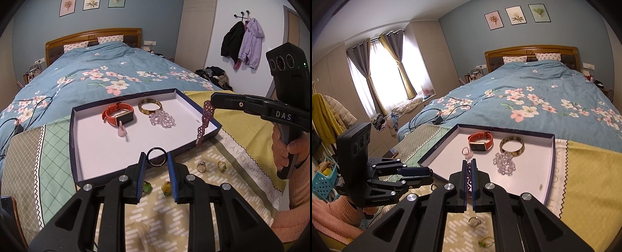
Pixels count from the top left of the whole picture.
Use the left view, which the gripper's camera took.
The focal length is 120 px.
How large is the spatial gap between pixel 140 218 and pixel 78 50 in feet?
6.668

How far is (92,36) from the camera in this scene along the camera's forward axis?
1367 mm

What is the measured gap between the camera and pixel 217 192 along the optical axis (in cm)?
6.4

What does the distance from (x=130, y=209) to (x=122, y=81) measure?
0.574 m

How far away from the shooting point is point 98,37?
4.621 feet

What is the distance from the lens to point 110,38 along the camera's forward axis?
1443 millimetres

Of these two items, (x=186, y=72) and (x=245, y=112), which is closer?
(x=245, y=112)

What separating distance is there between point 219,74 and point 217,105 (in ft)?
5.642

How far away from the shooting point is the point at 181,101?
1.135ft

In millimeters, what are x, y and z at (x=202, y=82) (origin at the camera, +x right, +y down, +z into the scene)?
(346, -310, 800)

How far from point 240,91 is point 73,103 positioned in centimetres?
184.2

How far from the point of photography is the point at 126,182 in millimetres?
73

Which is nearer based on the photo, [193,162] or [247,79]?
[193,162]

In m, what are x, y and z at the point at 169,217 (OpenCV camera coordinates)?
(0.018, 0.126, 0.127)

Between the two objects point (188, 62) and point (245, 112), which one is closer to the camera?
point (245, 112)

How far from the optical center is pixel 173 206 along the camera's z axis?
0.140 metres

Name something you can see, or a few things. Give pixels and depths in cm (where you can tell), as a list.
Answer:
- thin black ring (156, 148)
- clear bead bracelet (161, 118)
- purple bead bracelet (205, 120)
- amber bangle (150, 107)
- navy tray (72, 135): 17.8 cm
- pink ring (122, 131)

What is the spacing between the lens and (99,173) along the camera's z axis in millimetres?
163
